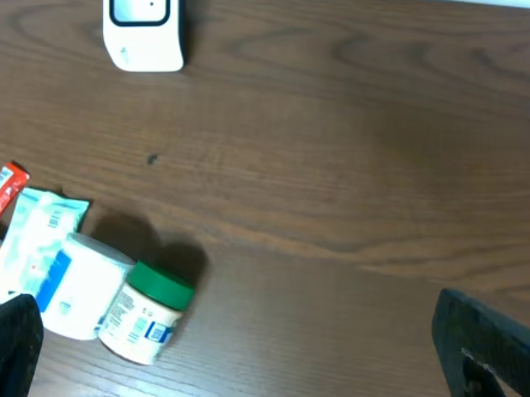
**Question:** Which side should I shove the jar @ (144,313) from, left or right, so it slides out of the frame across the more distant side edge?
**Answer:** left

**Question:** Holding the gripper still, which way must the jar be shifted, right or left as the camera sees it, to end up at the gripper?
**Answer:** right

